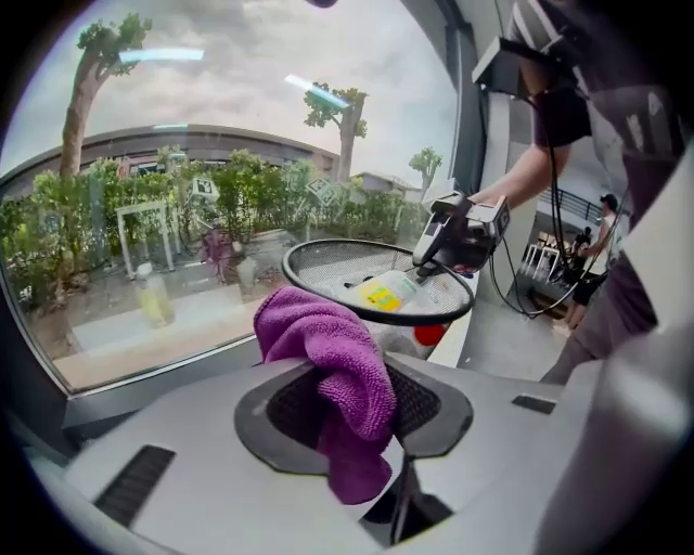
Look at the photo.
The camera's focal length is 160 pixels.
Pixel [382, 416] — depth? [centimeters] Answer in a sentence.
From where the picture was taken, pixel [382, 416] is about 7.0 cm away.
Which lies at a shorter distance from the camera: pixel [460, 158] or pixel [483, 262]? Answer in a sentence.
For pixel [460, 158] versus pixel [483, 262], closer to the camera is pixel [483, 262].
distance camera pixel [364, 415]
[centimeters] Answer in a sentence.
From where the picture was taken, pixel [364, 415] is about 7.3 cm away.
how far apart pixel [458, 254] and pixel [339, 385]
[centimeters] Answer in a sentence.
distance from pixel [458, 254] to pixel [339, 385] is roughly 27.2 cm
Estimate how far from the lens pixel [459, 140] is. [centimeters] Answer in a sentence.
The camera depth at pixel [459, 140] is 73.1 cm.
